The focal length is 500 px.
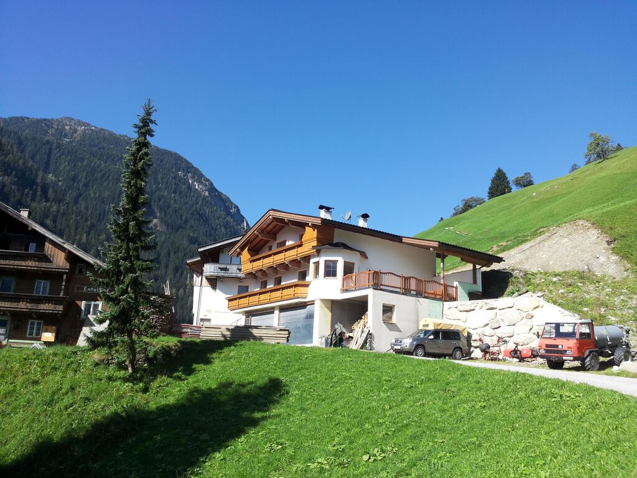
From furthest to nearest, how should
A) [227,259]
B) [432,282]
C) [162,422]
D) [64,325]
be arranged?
[227,259] > [64,325] > [432,282] > [162,422]

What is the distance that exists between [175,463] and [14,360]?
11399mm

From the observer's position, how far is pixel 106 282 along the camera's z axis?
66.0 ft

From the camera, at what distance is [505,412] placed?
11.8m

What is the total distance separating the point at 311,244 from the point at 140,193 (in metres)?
14.9

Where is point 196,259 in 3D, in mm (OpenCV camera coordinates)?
(-12989, 2214, 52875)

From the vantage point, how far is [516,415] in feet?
38.0

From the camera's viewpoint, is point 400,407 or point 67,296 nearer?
point 400,407

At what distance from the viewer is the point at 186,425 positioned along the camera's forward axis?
14992mm

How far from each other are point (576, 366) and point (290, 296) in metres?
18.4

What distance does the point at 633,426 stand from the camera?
986 cm

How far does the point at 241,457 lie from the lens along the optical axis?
485 inches

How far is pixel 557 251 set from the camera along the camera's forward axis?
4516 cm

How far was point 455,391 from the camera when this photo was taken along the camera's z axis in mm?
14195

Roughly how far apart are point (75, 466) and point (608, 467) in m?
12.7

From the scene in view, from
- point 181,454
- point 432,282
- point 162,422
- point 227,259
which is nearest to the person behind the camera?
point 181,454

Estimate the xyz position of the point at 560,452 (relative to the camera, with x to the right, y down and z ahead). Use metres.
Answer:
(4.42, 3.90, 9.11)

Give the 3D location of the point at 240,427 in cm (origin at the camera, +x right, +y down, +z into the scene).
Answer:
(-223, 539, 1420)

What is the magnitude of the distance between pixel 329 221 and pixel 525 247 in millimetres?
27550

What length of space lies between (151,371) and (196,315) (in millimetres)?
30750

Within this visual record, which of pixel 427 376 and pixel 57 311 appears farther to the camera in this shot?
pixel 57 311

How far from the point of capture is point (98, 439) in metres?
14.8

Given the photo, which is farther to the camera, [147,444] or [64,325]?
[64,325]
